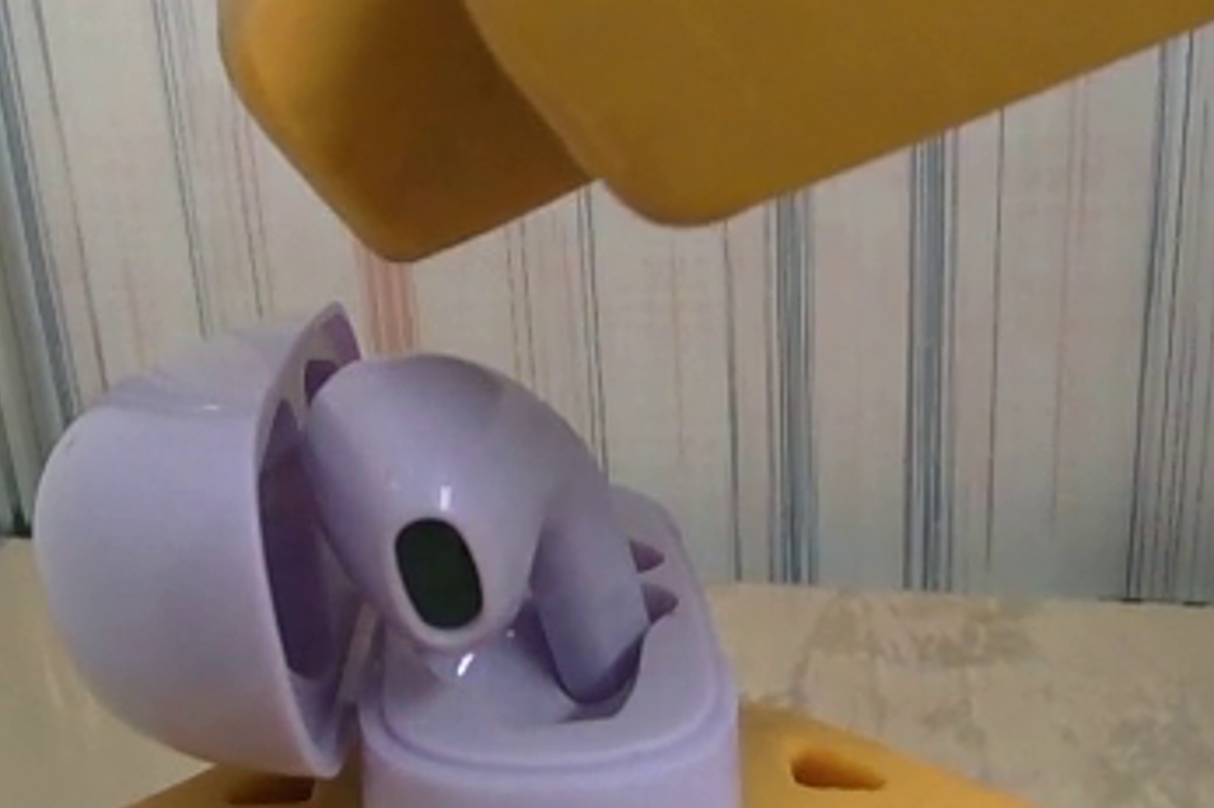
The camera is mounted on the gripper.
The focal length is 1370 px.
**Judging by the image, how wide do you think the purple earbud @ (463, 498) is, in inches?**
0.8 in

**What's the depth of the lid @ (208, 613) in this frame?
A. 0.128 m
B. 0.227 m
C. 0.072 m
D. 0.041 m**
C.

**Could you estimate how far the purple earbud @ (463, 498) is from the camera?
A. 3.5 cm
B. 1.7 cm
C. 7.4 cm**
C.

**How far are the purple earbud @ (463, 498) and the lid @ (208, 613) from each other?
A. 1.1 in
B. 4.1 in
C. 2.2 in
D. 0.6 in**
D.

